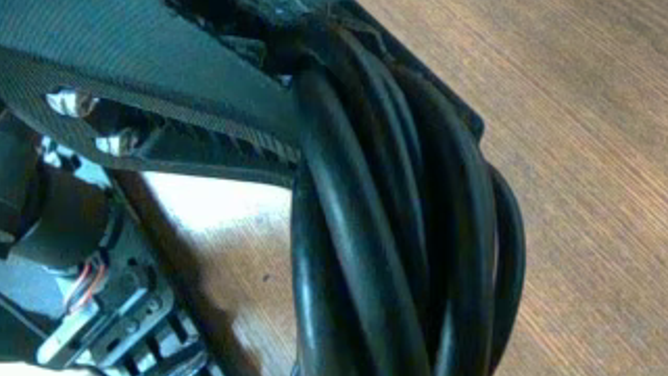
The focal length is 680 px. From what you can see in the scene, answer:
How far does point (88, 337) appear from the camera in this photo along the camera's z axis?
455 millimetres

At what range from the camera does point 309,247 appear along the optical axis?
0.260ft

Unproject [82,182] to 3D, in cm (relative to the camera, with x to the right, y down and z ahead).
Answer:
(-16.4, -0.3, 47.2)

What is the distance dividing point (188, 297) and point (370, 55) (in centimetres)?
40.1

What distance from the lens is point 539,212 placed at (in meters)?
0.382

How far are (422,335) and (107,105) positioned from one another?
70 mm

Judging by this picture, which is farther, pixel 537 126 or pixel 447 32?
pixel 447 32

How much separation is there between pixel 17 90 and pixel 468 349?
76 millimetres

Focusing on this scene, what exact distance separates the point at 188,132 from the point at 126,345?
355 millimetres

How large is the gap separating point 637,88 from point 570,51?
1.95 inches

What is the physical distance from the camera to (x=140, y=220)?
0.517m

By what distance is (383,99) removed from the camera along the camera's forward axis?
90 millimetres

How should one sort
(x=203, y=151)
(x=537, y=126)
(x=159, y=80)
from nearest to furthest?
(x=159, y=80) < (x=203, y=151) < (x=537, y=126)

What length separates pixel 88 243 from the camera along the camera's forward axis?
1.528 ft

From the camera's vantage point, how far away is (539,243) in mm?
375

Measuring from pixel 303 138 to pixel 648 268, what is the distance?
0.313m

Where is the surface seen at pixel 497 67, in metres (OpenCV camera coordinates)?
(0.106, -0.077, 0.429)

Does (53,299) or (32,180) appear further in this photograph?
(53,299)

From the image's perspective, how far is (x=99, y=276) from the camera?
46.9 centimetres

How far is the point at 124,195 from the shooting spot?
0.499 metres

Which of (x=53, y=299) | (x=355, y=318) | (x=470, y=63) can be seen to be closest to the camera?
(x=355, y=318)

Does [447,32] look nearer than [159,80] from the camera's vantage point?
No

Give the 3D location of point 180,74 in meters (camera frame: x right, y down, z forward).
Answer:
(-0.021, -0.016, 0.099)
